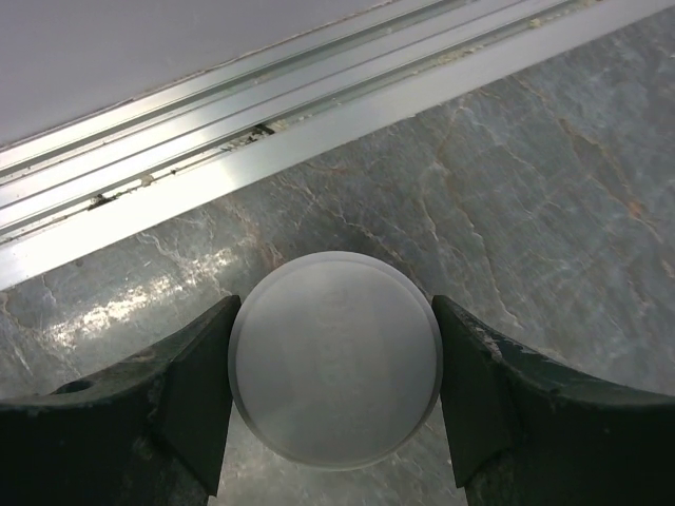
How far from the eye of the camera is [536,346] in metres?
0.231

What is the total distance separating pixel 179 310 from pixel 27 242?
0.086m

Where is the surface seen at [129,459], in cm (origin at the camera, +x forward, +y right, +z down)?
(7.0, -3.7, 3.6)

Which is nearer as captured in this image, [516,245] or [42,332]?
[42,332]

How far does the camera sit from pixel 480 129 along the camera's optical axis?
8.95 inches

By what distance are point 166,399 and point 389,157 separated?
16.9 cm

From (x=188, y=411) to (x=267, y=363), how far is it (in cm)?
2.9

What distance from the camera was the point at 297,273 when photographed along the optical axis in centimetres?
12.3

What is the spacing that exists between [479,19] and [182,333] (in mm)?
252

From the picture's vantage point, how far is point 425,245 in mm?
222

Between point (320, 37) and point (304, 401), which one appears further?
point (320, 37)

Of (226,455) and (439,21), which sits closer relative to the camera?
(226,455)

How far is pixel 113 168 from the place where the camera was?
22.3 cm

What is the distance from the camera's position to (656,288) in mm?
244

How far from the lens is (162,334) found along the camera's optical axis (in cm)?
20.2

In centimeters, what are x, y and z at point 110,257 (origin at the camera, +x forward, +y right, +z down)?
(19.8, -11.3, 0.3)

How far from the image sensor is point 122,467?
6.8 cm

